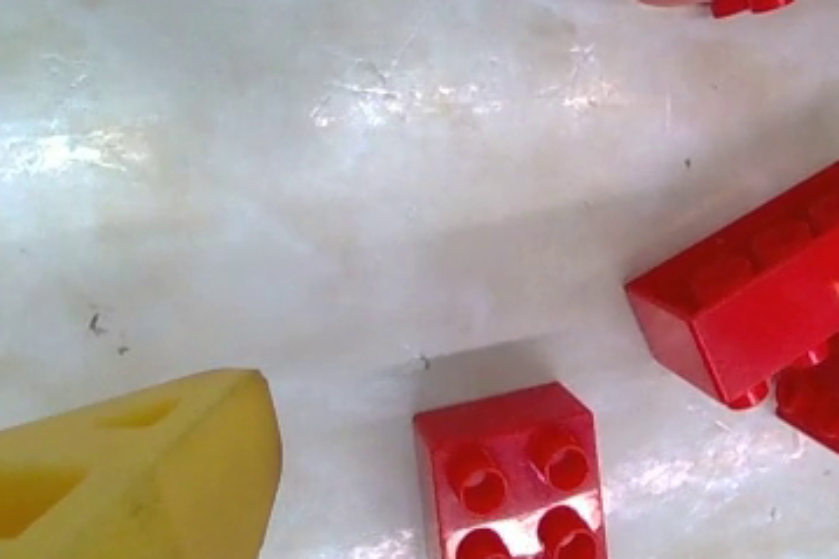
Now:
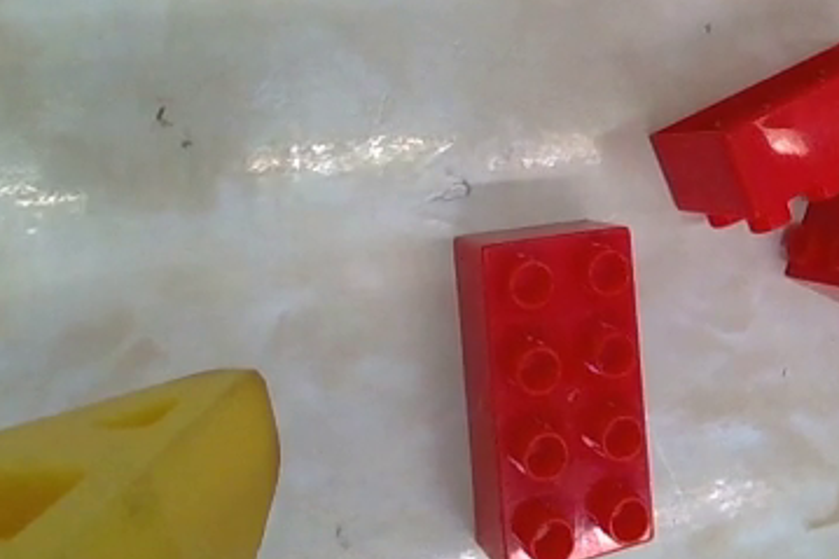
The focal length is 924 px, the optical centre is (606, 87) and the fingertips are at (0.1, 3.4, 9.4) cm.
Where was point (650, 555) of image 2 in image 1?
out of view
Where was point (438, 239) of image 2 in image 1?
[395, 419]
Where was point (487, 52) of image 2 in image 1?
[443, 217]
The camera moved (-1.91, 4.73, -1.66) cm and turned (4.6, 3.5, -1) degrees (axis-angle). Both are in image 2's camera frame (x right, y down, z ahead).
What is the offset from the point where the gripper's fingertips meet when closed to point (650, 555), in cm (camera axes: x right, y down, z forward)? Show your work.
Same point in image 1: out of view, so can't triangulate
Depth by eye ≈ 20.4 cm
Right of the camera = (x − centre x) × depth / focal length = (650 − 606) × 20.4 / 924 = 1.0 cm
Down from the camera = (y − centre y) × depth / focal length = (555 − 87) × 20.4 / 924 = 10.3 cm
From the fingertips = (right, down, depth) − fingertips = (1.0, 10.3, 20.4) − (0.1, 3.4, 9.4) = (0.9, 6.9, 11.0) cm
If I closed now, would that point be between the fingertips? no
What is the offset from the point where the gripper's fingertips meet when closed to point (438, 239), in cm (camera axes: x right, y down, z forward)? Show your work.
Same point in image 1: (395, 419)
Lens distortion: small
Without the rotation = (395, 419) rotated by (-4.6, -3.5, 1) degrees = (320, 507)
Parallax in y = 507 − 239 = 268 px
Pixels from centre = 507 − 87 = 420 px
Depth = (focal length × move down − pixels from centre × move ahead) / parallax = (924 × 4.73 − 420 × (-1.66)) / 268 = (4370.52 − (-697.2)) / 268 = 5067.72 / 268 = 18.9 cm
Right of the camera = (x − centre x) × depth / focal length = (438 − 606) × 18.9 / 924 = -3.4 cm
Down from the camera = (y − centre y) × depth / focal length = (239 − 87) × 18.9 / 924 = 3.1 cm
From the fingertips = (right, down, depth) − fingertips = (-3.4, 3.1, 18.9) − (0.1, 3.4, 9.4) = (-3.5, -0.3, 9.5) cm
If I closed now, would that point be between the fingertips? no
